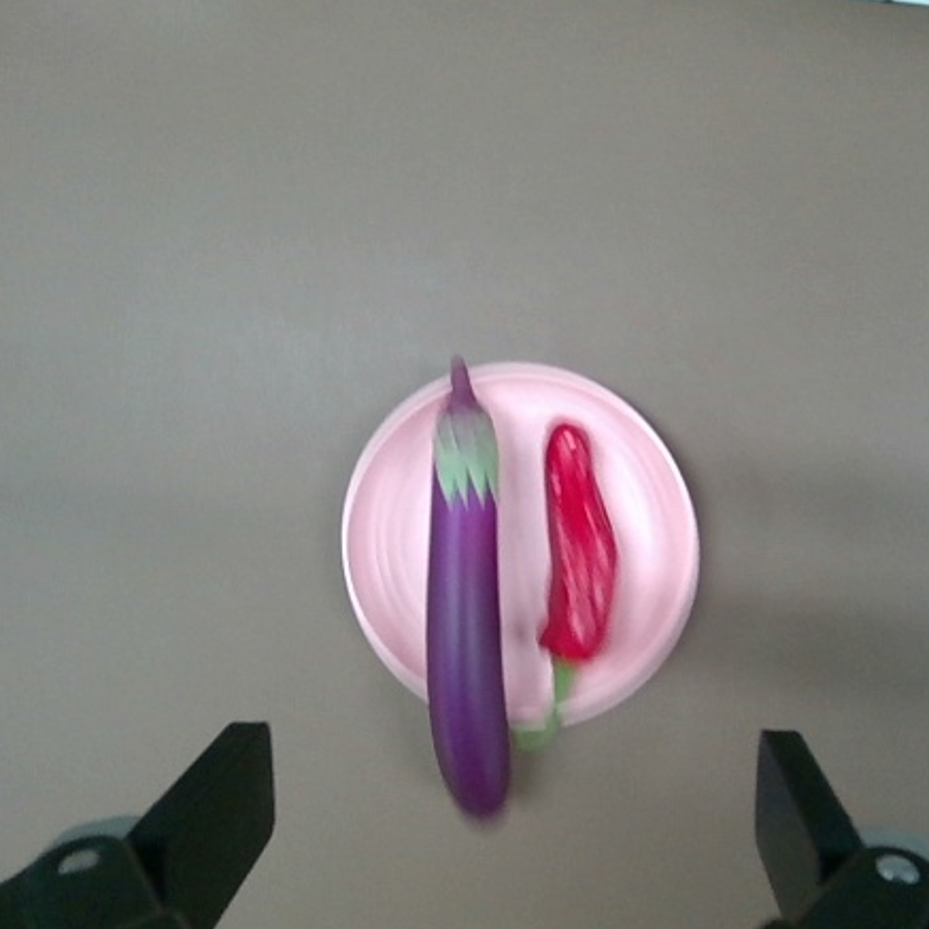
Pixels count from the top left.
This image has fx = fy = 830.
sideways offset the red chili pepper vs gripper
right by 15 mm
In image space from the wrist cam, does the gripper go up or down toward the pale pink plate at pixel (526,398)?
up
Is the purple eggplant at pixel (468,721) on the gripper's right or left side?
left
